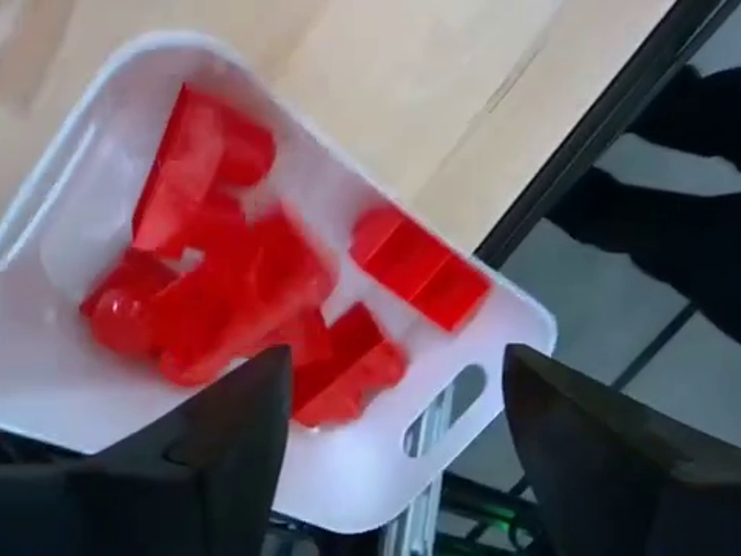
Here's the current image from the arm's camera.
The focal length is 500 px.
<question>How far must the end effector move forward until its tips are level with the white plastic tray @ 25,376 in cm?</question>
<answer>~4.8 centimeters</answer>
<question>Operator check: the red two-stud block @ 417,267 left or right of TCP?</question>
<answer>right</answer>
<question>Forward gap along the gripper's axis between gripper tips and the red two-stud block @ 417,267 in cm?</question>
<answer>~11.1 centimeters</answer>
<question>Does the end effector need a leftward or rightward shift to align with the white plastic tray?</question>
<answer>left</answer>
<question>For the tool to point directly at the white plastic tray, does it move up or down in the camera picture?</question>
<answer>down</answer>
